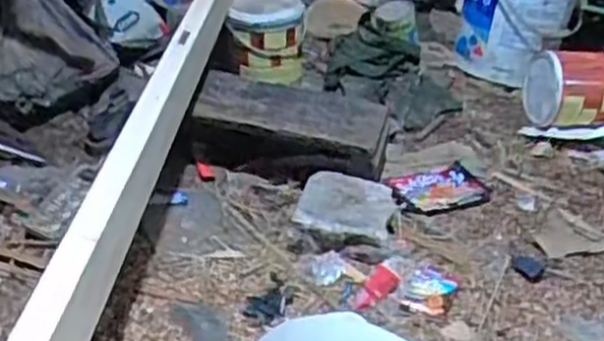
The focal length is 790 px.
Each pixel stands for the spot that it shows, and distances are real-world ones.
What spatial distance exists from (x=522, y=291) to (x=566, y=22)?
1.094m

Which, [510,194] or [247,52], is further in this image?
[247,52]

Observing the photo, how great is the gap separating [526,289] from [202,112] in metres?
0.685

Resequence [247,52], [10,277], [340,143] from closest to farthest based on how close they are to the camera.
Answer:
[10,277]
[340,143]
[247,52]

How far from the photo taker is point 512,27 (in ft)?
6.826

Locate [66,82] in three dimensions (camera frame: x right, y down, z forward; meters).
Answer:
(-0.504, -0.188, 1.701)

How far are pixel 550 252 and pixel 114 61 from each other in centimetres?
103.2

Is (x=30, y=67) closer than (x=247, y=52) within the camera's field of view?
Yes

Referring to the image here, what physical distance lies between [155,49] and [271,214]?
1.876ft

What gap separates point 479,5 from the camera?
2066 mm

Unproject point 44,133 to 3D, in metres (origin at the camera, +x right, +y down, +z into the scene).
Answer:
(-0.527, -0.075, 1.626)

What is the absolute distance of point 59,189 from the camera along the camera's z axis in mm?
1479

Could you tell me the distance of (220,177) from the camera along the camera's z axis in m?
1.584

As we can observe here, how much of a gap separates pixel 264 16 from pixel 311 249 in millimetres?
652

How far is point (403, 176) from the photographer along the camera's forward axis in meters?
1.663

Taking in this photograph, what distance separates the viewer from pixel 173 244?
141.5 cm

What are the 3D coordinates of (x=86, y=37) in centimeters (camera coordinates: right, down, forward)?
(-47.2, -29.0, 173.9)

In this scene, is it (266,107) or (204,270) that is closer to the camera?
(204,270)

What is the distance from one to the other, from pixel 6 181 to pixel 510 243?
3.146ft

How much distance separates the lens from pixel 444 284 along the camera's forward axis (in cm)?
137.8

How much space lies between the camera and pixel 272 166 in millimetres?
1627

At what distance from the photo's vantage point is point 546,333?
130.5 cm

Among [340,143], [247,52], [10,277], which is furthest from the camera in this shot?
[247,52]
